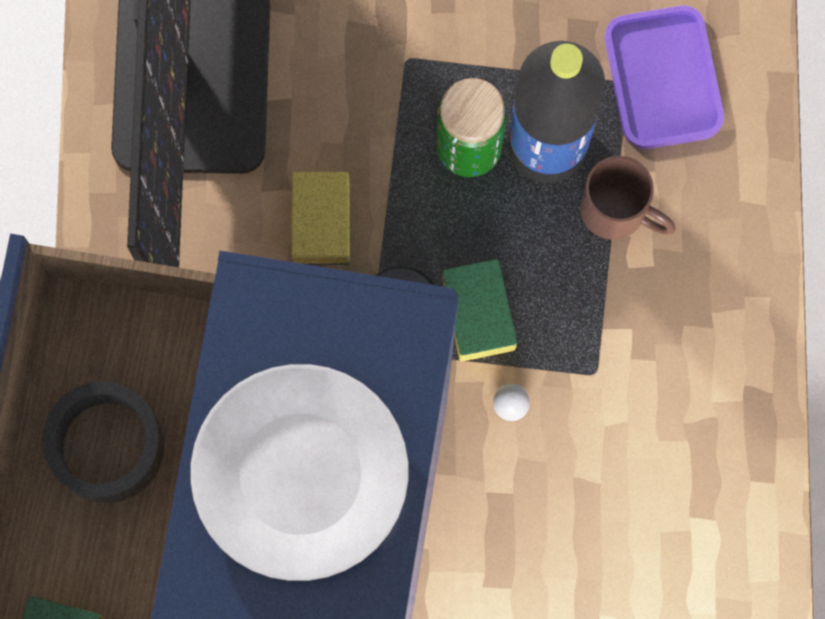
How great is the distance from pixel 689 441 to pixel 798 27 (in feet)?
3.608

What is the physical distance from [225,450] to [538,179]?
0.766m

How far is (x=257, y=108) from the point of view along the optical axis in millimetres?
2502

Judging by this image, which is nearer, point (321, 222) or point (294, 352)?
point (294, 352)

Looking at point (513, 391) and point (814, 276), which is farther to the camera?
point (814, 276)

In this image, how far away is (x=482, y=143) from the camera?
2370mm

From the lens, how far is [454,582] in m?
2.409

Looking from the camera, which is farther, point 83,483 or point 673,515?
point 673,515

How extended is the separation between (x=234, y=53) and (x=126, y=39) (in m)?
0.122

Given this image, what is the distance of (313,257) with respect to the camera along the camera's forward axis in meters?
2.441

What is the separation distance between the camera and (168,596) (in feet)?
5.938

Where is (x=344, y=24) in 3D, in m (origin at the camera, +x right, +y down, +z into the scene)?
(-0.076, -0.319, 2.532)

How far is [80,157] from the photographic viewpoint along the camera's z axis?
250.1 cm

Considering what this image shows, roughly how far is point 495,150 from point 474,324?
0.616 ft

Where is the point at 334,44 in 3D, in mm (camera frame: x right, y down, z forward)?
(-87, -296, 2527)

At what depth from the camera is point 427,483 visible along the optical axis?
5.999 ft

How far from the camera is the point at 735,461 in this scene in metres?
2.435
